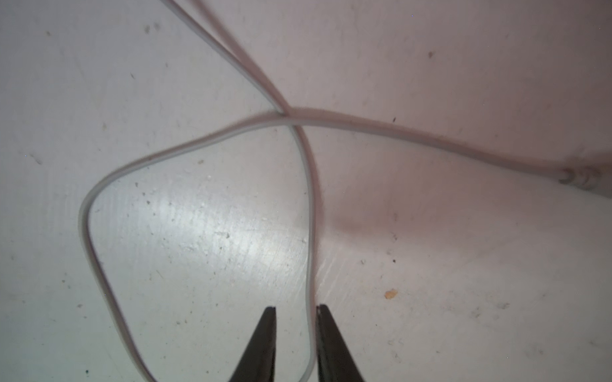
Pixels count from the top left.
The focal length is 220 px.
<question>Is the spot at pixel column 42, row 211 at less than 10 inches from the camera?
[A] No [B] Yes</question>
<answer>B</answer>
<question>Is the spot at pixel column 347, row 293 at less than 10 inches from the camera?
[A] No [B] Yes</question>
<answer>B</answer>
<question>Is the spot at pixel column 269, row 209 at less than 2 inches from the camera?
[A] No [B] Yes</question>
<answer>A</answer>
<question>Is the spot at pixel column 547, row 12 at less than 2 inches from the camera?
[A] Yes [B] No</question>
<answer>B</answer>
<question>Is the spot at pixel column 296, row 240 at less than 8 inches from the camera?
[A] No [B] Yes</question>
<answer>B</answer>
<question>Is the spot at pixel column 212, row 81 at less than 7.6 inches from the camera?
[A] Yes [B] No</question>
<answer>A</answer>
